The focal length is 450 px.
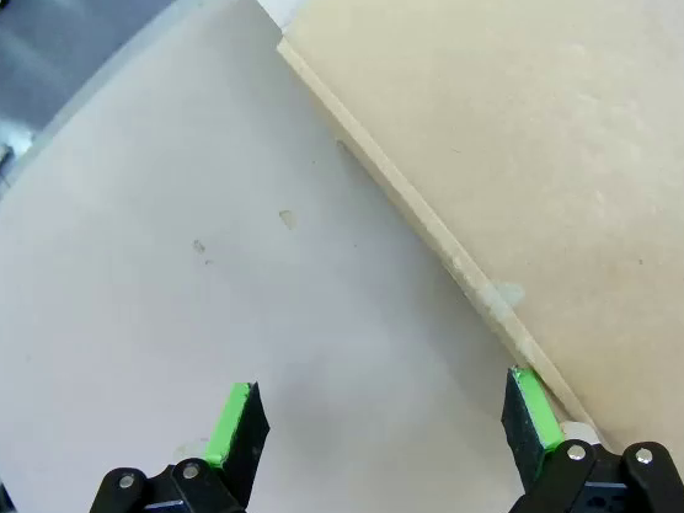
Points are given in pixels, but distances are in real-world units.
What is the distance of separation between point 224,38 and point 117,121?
10.0 cm

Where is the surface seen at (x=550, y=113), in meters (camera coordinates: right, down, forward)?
(0.055, -0.038, 0.105)

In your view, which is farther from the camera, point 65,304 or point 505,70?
point 65,304

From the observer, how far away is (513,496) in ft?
0.694

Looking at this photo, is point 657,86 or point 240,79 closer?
point 657,86

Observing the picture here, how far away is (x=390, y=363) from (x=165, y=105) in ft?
0.743

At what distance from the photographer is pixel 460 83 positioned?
11.8 cm

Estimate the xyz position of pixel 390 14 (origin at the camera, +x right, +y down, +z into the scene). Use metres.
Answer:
(0.015, -0.075, 0.125)

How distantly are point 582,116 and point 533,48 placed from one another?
0.022 metres

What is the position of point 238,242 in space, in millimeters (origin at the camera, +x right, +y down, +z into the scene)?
(-62, -8, 260)

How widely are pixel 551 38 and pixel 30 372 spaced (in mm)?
391

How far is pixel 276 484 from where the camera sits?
240 mm

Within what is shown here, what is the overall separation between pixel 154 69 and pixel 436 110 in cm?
25.3

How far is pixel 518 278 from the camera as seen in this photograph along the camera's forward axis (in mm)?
122

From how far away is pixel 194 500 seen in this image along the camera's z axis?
3.33 inches

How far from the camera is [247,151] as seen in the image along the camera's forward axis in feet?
0.869

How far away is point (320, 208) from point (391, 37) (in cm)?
13.4

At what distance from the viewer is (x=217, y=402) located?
252mm

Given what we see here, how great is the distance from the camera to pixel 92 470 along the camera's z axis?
269mm

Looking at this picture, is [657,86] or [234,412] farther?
[234,412]

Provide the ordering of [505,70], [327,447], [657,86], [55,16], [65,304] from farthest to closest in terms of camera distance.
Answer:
1. [55,16]
2. [65,304]
3. [327,447]
4. [505,70]
5. [657,86]

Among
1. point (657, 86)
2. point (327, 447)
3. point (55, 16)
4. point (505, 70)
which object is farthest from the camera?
point (55, 16)

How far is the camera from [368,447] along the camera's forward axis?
0.759ft
